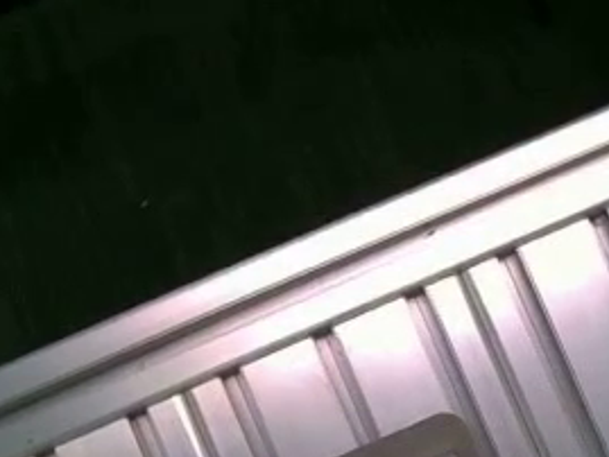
The surface at (118, 177) is more remote from the camera than the surface at (340, 329) by 88.1 centimeters.
In this image, the depth of the surface at (150, 372) is roughly 35.8 centimeters.
Along the camera's viewing axis, the surface at (191, 164) is 122.6 centimeters out.
Depth comparison of the surface at (546, 59) and the surface at (336, 302): the farther is the surface at (546, 59).
By my estimate, the surface at (179, 132) is 123.7 centimeters from the camera.
From the surface at (150, 372) to the surface at (191, 164) it is 88.4 centimeters.
Going straight from the surface at (340, 329) to the surface at (118, 177) covers 92.4 centimeters.
